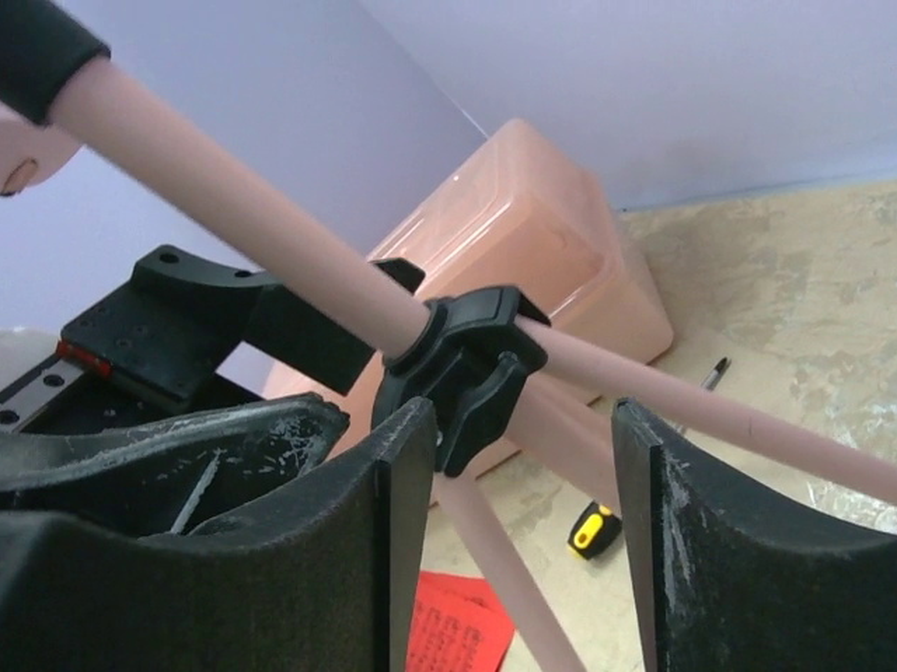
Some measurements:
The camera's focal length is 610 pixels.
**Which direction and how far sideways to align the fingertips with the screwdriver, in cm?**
right by 5.1 cm

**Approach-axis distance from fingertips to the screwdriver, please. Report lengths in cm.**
9.8 cm

